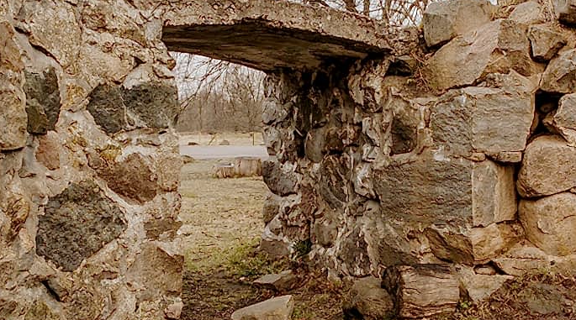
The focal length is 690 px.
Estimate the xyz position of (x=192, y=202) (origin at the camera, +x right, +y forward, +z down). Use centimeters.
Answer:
(-122, 893, 55)

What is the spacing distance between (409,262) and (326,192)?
3.35ft

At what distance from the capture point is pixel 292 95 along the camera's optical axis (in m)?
5.12

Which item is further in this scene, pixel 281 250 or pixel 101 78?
pixel 281 250

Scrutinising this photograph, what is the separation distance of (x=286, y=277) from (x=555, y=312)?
192cm

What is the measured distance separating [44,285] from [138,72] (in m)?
0.82

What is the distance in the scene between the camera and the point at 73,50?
7.69ft

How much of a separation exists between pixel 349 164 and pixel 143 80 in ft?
6.72

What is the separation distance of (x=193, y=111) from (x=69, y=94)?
761 centimetres

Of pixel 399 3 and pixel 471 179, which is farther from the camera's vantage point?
pixel 399 3

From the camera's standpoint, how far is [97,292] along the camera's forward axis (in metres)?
2.39

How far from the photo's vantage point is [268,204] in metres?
5.53

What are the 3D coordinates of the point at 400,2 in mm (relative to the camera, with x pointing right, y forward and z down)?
(916, 5637, -1284)

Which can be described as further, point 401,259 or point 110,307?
point 401,259

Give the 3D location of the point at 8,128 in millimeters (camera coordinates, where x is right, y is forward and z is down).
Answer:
(-794, 2015, -90)

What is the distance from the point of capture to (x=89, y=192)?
238 cm

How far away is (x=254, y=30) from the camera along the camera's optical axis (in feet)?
11.4

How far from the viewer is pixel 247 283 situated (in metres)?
4.99

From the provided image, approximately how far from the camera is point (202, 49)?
4.11 metres

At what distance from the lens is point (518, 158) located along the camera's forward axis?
359 centimetres

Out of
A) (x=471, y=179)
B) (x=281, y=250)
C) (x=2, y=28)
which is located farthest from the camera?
(x=281, y=250)

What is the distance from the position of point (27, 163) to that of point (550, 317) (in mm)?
2531

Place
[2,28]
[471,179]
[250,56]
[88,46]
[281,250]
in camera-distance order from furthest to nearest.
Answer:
[281,250] → [250,56] → [471,179] → [88,46] → [2,28]
